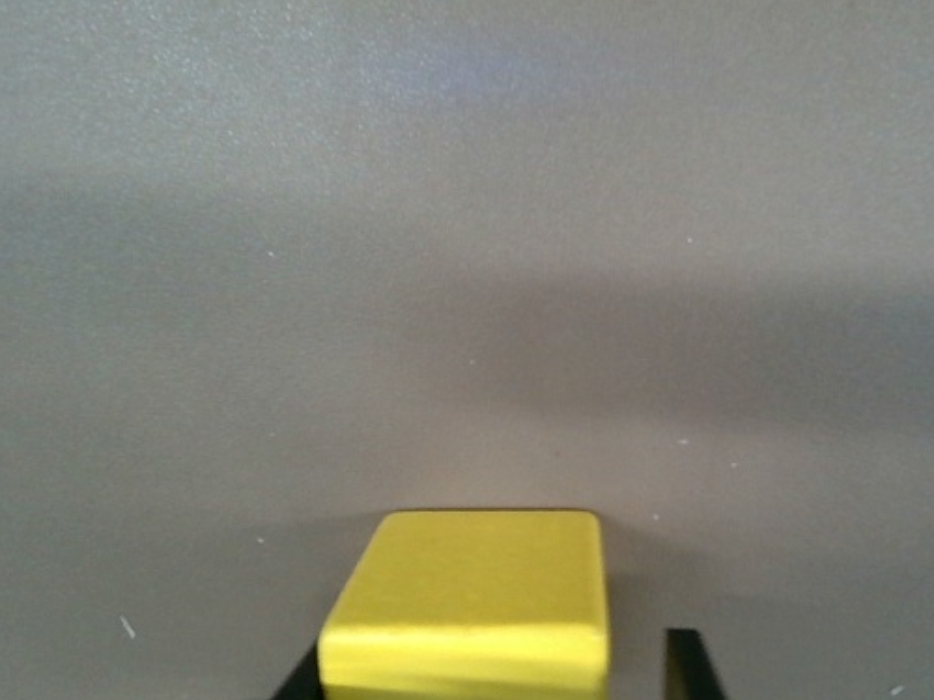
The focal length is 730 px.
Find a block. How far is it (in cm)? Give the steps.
Position in the image: (464, 639)
Edge pixels: (322, 677), (606, 677)
Apparent span = 606 - 322 = 284 px
True span: about 4.9 cm
Depth = focal length * true span / apparent span = 730 * 4.9 / 284 = 12.6 cm
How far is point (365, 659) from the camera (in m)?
0.12
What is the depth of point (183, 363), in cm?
16.0
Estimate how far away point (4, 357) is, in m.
0.16
